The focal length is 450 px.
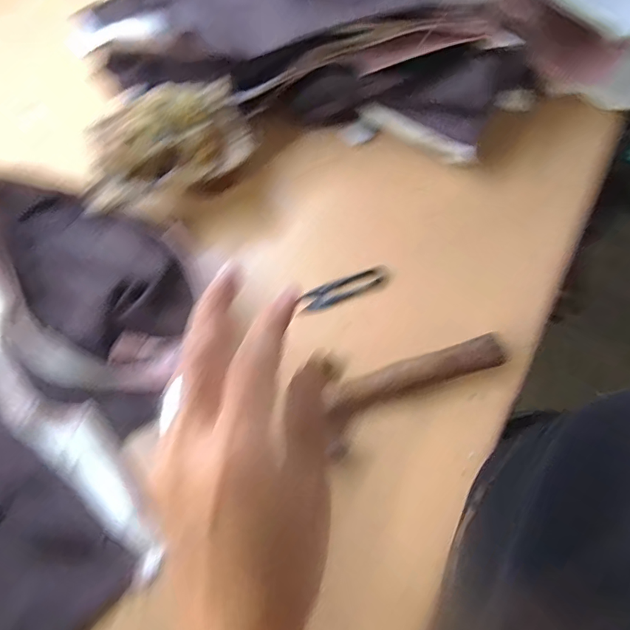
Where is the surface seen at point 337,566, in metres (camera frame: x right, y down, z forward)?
(0.021, 0.222, 0.411)

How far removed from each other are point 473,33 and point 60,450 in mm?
585

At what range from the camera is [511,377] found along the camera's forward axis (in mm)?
448

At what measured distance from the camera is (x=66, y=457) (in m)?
0.45

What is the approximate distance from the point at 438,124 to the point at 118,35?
36.9 centimetres

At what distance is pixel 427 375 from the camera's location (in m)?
0.45

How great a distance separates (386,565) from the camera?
1.367 feet

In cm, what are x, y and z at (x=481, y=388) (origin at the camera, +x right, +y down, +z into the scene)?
(16.8, 7.3, 44.8)

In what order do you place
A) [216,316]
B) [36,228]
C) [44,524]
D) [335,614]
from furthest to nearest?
1. [36,228]
2. [44,524]
3. [335,614]
4. [216,316]

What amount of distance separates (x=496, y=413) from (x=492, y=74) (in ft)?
1.21

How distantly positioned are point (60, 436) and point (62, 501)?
0.220 feet

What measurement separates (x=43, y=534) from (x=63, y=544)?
2.0 centimetres

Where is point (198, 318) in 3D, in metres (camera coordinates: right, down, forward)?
(-0.046, 0.001, 0.181)

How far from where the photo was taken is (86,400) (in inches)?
18.35

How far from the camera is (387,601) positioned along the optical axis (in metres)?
0.41

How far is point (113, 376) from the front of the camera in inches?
17.62

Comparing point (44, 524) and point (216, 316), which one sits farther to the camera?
point (44, 524)

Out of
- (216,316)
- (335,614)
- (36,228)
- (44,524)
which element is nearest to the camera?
(216,316)

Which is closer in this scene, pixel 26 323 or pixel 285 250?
pixel 26 323

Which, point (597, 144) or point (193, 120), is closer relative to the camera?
point (193, 120)

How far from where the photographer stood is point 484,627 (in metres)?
0.29

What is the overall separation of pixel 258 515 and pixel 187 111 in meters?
0.41

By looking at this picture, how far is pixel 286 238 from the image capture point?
0.58 meters
